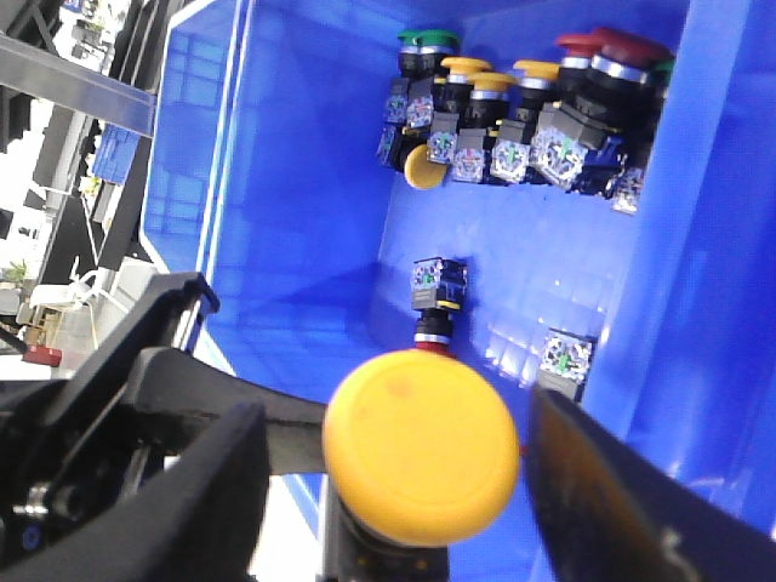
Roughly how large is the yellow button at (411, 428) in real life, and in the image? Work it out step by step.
Real size: about 3.6 cm
Endpoints: (374, 358), (468, 536)
Apparent size = sqrt((468 - 374)^2 + (536 - 358)^2) = 201 px
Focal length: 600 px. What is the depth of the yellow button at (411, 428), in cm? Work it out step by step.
Distance = focal length * real size / apparent size = 600 * 3.6 / 201 = 10.7 cm
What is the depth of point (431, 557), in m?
0.118
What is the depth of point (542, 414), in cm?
10.6
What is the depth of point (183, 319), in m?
0.209
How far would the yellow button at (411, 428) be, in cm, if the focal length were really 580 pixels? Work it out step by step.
Distance = focal length * real size / apparent size = 580 * 3.6 / 201 = 10.4 cm
